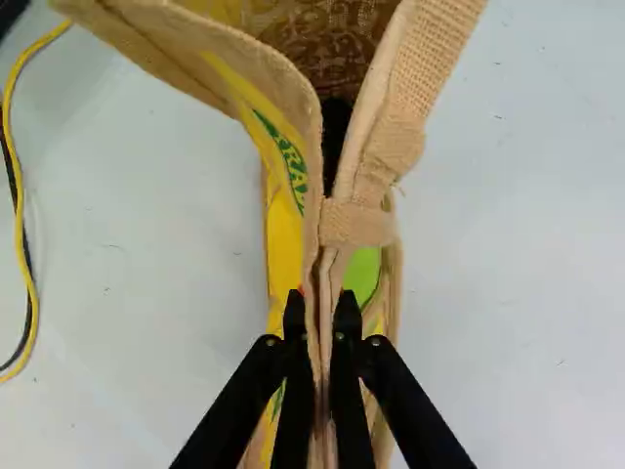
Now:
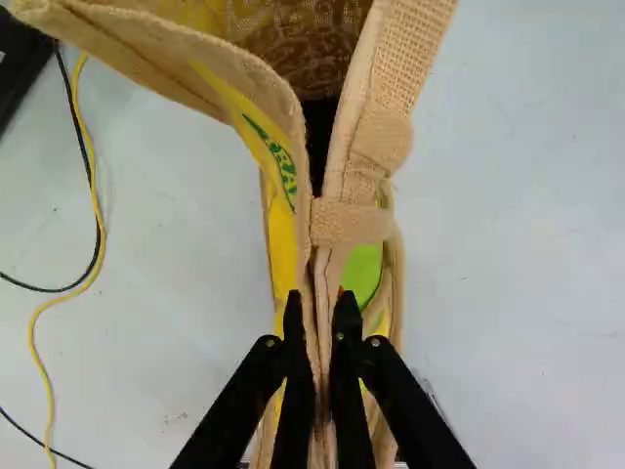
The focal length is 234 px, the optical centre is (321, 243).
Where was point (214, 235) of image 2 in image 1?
[182, 305]
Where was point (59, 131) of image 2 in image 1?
out of view
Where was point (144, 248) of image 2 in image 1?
[85, 322]
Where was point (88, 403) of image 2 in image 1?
out of view
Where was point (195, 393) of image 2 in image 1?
out of view
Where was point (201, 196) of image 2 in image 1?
[164, 249]
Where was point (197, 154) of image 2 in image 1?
[159, 189]
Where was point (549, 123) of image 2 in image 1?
out of view
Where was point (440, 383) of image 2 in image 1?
out of view
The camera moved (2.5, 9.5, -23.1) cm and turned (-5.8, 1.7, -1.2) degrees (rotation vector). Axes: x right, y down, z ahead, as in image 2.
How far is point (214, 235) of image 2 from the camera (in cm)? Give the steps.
Match in image 1: (182, 305)
Lens distortion: small
With the camera's turn undone = (182, 305) rotated by (5.8, -1.7, 1.2) degrees = (174, 278)
Parallax in y = 278 − 235 = 43 px
Pixels from centre = 278 − 243 = 35 px
Depth = (focal length × move down − pixels from centre × move ahead) ÷ parallax = (234 × 9.5 − 35 × (-23.1)) ÷ 43 = (2223 − (-808.5)) ÷ 43 = 3031.5 ÷ 43 = 70.5 cm
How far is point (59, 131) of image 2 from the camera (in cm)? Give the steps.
Match in image 1: out of view, so can't triangulate
Depth ≈ 65.5 cm
